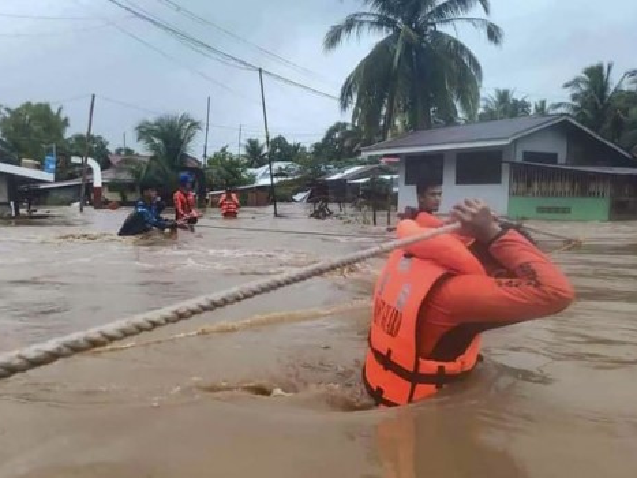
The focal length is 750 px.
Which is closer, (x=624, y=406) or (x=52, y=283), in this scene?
(x=624, y=406)

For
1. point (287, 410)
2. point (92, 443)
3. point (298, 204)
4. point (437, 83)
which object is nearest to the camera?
point (92, 443)

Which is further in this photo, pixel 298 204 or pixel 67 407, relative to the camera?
pixel 298 204

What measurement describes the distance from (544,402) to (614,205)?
68.5ft

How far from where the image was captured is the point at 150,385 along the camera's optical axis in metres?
4.32

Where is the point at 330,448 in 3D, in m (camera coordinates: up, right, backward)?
(-0.78, 0.05, -2.77)

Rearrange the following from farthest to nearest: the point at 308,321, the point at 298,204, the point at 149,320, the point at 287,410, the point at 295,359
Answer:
1. the point at 298,204
2. the point at 308,321
3. the point at 295,359
4. the point at 287,410
5. the point at 149,320

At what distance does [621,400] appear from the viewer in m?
3.48

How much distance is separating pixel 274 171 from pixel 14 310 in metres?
44.1

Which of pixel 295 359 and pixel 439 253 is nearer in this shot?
pixel 439 253

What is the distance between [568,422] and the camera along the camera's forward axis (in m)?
3.10

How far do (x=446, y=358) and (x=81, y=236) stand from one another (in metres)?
13.8

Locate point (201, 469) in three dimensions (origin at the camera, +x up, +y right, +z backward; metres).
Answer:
(-0.79, -0.40, -2.56)

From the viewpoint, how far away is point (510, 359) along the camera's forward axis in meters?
4.66

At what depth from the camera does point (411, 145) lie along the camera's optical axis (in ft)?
85.5

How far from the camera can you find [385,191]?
3303cm

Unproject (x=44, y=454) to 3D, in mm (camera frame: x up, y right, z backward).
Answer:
(-801, -1023, -2777)

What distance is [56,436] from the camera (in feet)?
9.90

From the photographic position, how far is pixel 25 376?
14.4 feet

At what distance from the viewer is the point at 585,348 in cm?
491

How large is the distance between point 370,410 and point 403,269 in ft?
2.12

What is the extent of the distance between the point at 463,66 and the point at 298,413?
30.6 meters

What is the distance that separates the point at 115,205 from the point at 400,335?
36066 millimetres
